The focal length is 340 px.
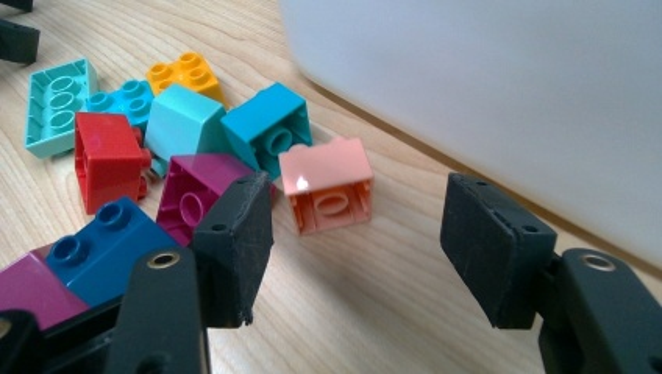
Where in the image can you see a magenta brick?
(194, 200)

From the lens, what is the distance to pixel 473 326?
117mm

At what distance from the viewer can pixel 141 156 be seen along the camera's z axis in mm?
138

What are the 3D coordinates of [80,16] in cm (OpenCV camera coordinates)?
(-19.1, -13.1, 25.7)

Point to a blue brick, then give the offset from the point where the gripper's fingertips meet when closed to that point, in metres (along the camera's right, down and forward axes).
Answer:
(110, 240), offset (-0.083, 0.012, 0.001)

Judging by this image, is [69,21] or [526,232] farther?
[69,21]

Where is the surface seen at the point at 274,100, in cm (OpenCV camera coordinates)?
(-2.4, -3.6, 14.3)

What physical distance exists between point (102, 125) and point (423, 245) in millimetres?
141

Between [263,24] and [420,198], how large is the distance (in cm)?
16.9

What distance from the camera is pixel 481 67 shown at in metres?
0.10

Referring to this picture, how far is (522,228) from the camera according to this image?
0.07 meters

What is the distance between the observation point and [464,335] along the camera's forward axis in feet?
0.38

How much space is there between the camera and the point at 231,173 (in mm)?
136

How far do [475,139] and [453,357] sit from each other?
0.254ft

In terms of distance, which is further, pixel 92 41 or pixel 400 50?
pixel 92 41

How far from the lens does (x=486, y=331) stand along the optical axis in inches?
4.57

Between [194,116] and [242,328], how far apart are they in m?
0.09

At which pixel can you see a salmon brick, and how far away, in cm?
(327, 183), 11.8 cm

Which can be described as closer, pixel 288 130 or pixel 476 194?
pixel 476 194

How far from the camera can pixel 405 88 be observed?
0.13 m
